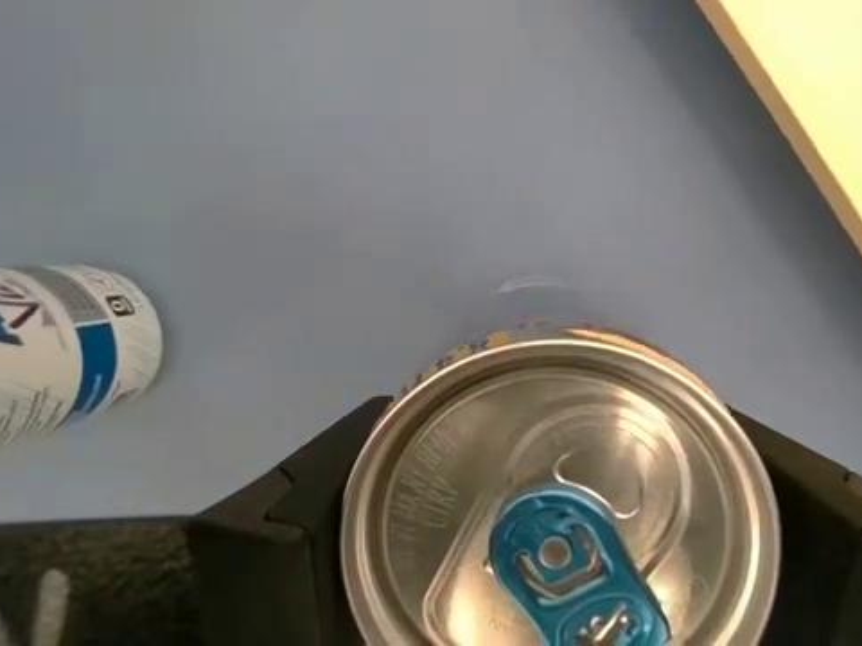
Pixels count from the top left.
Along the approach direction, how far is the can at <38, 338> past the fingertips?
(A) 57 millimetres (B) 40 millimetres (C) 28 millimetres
(A) 57 millimetres

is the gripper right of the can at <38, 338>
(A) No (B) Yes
(B) Yes

